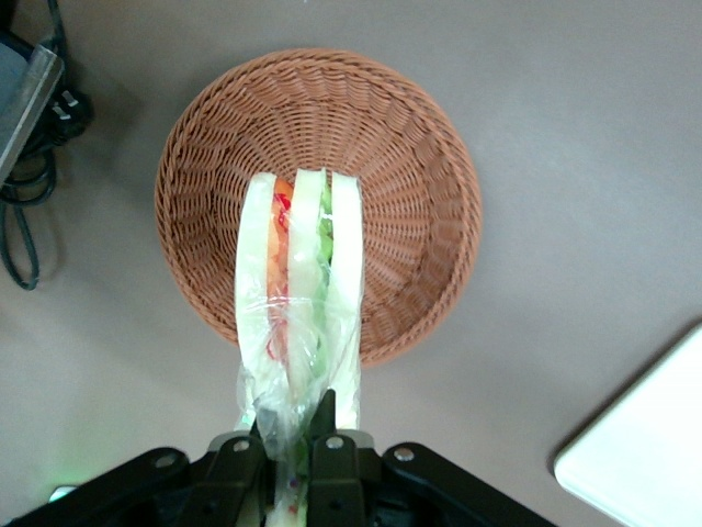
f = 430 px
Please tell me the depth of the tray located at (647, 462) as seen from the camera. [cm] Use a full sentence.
Seen from the camera, the tray located at (647, 462) lies at a depth of 49.9 cm.
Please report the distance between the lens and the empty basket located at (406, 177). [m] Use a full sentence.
The empty basket located at (406, 177) appears at a camera distance of 0.397 m.
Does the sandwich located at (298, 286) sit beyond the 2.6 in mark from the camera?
Yes
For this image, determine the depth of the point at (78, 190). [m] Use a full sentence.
The distance between the lens and the point at (78, 190) is 0.445 m.
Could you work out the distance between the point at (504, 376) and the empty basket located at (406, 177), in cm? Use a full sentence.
The straight-line distance between the point at (504, 376) and the empty basket located at (406, 177) is 25.2 cm.
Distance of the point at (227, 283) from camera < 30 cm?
No
